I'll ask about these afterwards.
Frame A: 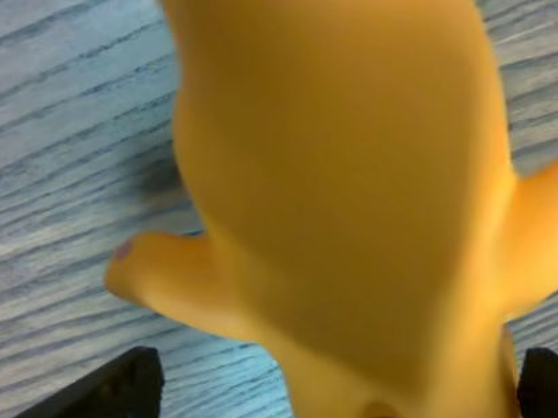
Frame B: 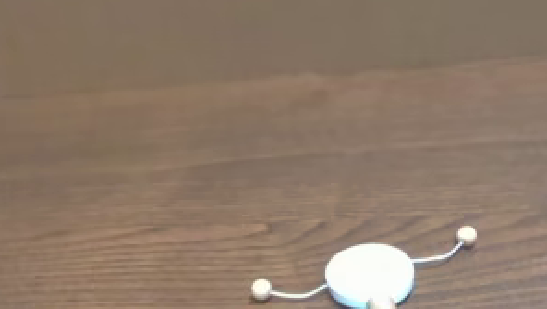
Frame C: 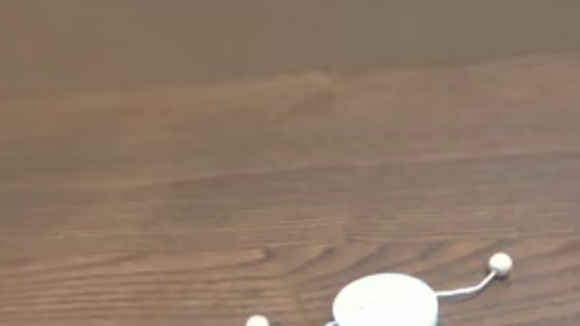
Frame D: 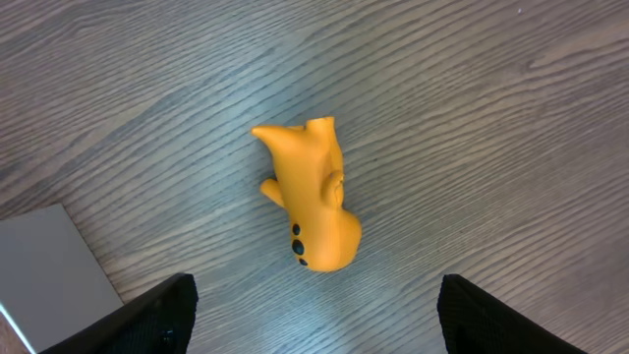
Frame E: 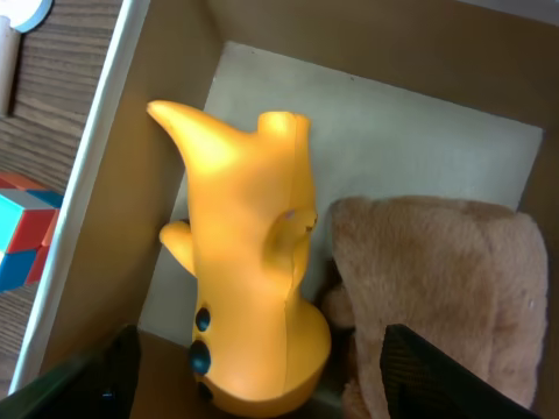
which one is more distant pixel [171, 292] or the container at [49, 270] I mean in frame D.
container at [49, 270]
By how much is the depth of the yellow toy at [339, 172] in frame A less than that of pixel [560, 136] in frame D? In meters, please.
0.271
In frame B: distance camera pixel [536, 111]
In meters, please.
0.489
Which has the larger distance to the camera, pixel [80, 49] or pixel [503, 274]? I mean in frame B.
pixel [80, 49]
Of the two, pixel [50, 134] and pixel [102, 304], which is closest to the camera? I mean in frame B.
pixel [102, 304]
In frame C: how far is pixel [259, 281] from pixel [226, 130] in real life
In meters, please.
0.186
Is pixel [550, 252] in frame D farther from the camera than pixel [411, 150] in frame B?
no
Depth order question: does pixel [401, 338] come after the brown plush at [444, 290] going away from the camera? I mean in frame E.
no
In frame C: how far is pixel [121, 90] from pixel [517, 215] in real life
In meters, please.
0.377
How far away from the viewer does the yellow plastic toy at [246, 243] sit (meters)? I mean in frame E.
0.153
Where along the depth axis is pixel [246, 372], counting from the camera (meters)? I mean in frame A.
0.152
